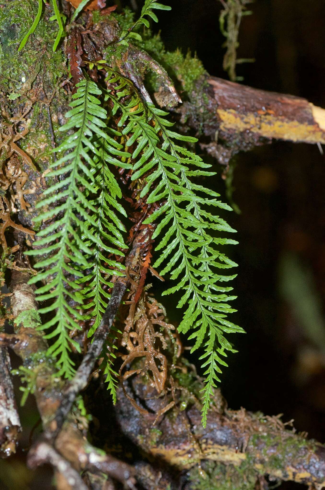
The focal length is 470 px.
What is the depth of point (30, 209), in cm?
28.5
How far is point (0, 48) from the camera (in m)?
0.266
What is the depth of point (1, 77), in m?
0.267
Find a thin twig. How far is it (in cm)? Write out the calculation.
Location: (87, 359)
Edges: (50, 439), (125, 279)
Size in pixels = √((125 − 50)² + (439 − 279)²) = 177 px
Physical size ≈ 7.5 cm
Distance from the camera = focal length × physical size / size in pixels = 470 × 7.5 / 177 = 19.9 cm
